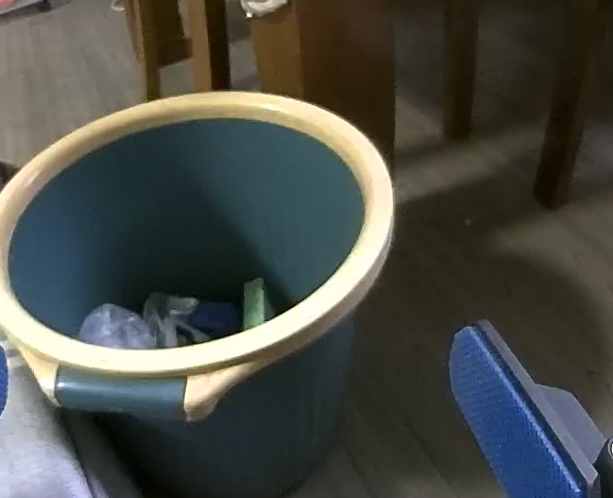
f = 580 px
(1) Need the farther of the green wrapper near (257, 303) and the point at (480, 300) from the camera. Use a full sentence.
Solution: Between the point at (480, 300) and the green wrapper near (257, 303), the one that lies farther from the camera is the point at (480, 300).
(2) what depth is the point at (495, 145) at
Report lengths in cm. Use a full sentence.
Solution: The z-distance from the camera to the point at (495, 145) is 81.8 centimetres.
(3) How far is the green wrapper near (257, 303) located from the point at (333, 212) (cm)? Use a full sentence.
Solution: As the crow flies, the green wrapper near (257, 303) to the point at (333, 212) is 13.4 centimetres.
